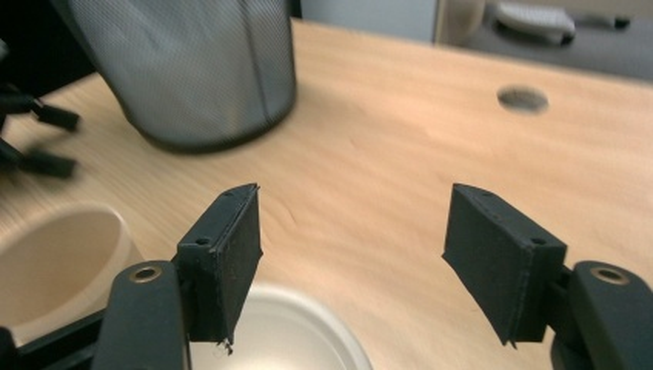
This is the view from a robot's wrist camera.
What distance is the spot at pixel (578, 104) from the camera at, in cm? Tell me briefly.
The spot at pixel (578, 104) sits 34.9 cm from the camera.
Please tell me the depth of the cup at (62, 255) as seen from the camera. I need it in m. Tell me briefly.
Measured from the camera, the cup at (62, 255) is 0.196 m away.
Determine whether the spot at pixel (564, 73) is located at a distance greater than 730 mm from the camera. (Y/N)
N
